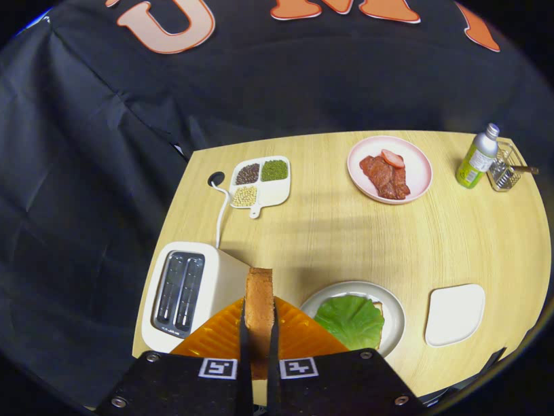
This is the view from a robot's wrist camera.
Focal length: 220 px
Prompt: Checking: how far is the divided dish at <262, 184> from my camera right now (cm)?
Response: 56.0 centimetres

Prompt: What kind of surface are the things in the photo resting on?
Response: A light wood-grain tabletop

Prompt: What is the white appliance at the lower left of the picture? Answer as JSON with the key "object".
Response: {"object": "toaster"}

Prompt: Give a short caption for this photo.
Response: Robot gripper holding bread over sandwich ingredients

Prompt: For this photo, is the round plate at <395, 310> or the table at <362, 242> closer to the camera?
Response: The round plate

